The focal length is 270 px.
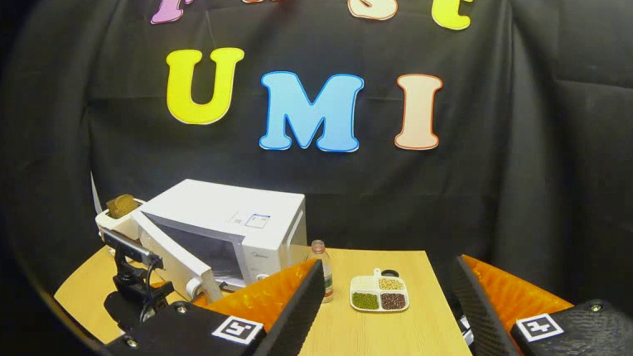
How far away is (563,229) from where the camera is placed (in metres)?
0.478

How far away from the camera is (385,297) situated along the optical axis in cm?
62.3

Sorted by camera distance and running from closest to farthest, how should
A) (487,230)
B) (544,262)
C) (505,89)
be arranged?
(544,262)
(505,89)
(487,230)

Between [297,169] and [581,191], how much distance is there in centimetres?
88.4

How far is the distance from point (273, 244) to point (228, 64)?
0.692 metres

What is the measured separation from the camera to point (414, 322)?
533mm

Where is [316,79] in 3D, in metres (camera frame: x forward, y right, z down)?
(0.826, -0.011, -0.368)

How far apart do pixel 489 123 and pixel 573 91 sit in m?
0.393

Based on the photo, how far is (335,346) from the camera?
1.594ft

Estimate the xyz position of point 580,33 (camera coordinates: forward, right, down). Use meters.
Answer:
(0.316, 0.647, -0.420)

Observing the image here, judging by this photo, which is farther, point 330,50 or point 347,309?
point 330,50

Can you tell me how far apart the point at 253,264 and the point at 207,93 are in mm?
672

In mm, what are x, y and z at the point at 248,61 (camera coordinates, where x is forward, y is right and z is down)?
(814, -258, -434)

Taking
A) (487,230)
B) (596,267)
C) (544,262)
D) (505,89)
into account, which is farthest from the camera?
(487,230)

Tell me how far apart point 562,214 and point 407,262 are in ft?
1.682

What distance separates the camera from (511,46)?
652 millimetres

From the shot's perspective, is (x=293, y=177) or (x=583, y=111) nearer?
(x=583, y=111)

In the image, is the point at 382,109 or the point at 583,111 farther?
the point at 382,109

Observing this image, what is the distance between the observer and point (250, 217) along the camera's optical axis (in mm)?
625

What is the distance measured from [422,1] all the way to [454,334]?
118.6 centimetres

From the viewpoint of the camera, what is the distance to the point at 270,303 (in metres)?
0.106

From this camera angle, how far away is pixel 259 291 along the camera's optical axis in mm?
117

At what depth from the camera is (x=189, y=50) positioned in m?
0.800
